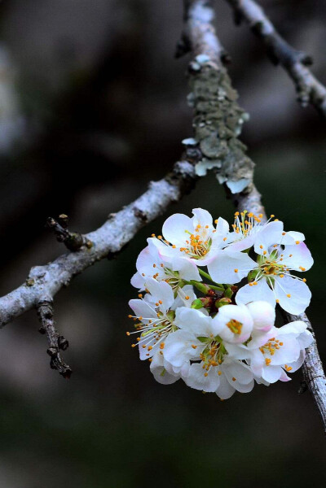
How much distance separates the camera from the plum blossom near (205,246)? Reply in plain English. The z-distance from the camera to the plum blossom near (205,246) is 0.210 m.
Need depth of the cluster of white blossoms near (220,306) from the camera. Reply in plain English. From the lens, the cluster of white blossoms near (220,306) is about 0.196 m away.
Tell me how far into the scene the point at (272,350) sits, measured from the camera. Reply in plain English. The point at (272,350) has a depth from the camera of 0.192 m.
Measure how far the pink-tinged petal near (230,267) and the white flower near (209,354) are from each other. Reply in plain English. The 3D distance between the pink-tinged petal near (230,267) and the white flower near (209,354) comes to 0.024 m.
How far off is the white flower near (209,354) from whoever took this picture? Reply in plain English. The white flower near (209,354) lies at roughly 0.195 m from the camera.
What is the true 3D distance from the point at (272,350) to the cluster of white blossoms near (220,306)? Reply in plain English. The estimated distance from the cluster of white blossoms near (220,306) to the point at (272,350) is 0.018 m.
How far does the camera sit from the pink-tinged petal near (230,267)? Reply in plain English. In camera coordinates, the pink-tinged petal near (230,267) has a depth of 0.200 m.
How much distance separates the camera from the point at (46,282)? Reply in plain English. In this image, the depth of the point at (46,282) is roughly 0.222 m.
